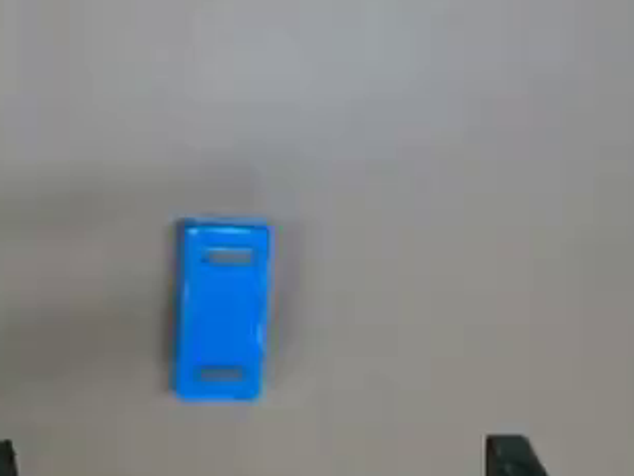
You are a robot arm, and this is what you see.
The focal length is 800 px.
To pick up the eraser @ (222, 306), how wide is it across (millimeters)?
57 millimeters
